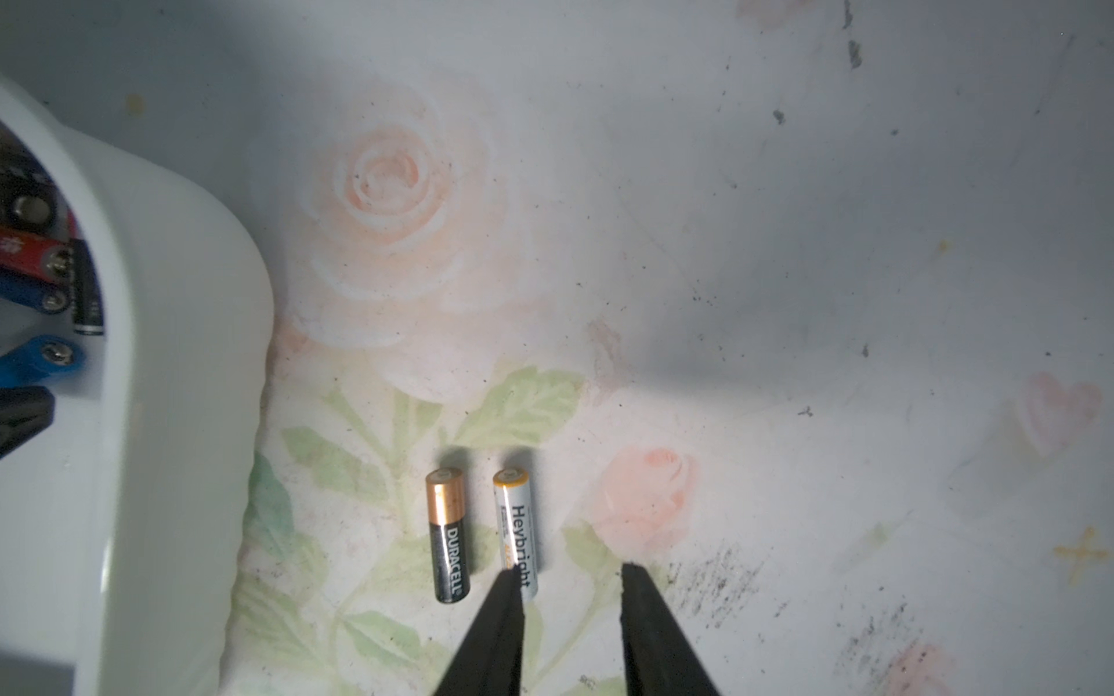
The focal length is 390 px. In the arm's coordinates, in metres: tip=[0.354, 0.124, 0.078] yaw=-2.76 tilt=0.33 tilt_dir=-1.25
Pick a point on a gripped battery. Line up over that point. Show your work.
Gripped battery: at (512, 479)
Where the gripper would land: (558, 466)
Gap right in the picture: about -0.017 m
Gap up in the picture: about -0.001 m
Picture right, in the arm's axes = (cos(yaw), sin(yaw)) = (cos(-2.76), sin(-2.76)) = (-0.928, -0.372)
Picture up, in the arm's axes = (-sin(yaw), cos(yaw)) = (0.372, -0.928)
Move = gap right * picture right + gap up * picture up = -0.017 * (-0.928, -0.372) + (-0.001) * (0.372, -0.928) = (0.015, 0.007) m
Target = tip + move = (0.354, 0.124) + (0.015, 0.007) = (0.369, 0.131) m
Length of the move = sqrt(0.015^2 + 0.007^2) = 0.017 m
Lined up already (within 0.02 m)? 0.017 < 0.02, so yes
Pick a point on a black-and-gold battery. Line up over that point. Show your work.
Black-and-gold battery: at (447, 479)
Where the gripper would land: (558, 466)
Gap right in the picture: about -0.042 m
Gap up in the picture: about 0.000 m
Picture right, in the arm's axes = (cos(yaw), sin(yaw)) = (cos(-2.76), sin(-2.76)) = (-0.928, -0.372)
Picture up, in the arm's axes = (-sin(yaw), cos(yaw)) = (0.372, -0.928)
Move = gap right * picture right + gap up * picture up = -0.042 * (-0.928, -0.372) + 0.000 * (0.372, -0.928) = (0.039, 0.016) m
Target = tip + move = (0.354, 0.124) + (0.039, 0.016) = (0.393, 0.140) m
Length of the move = sqrt(0.039^2 + 0.016^2) = 0.042 m
Lined up already (within 0.02 m)? 0.042 >= 0.02, so no
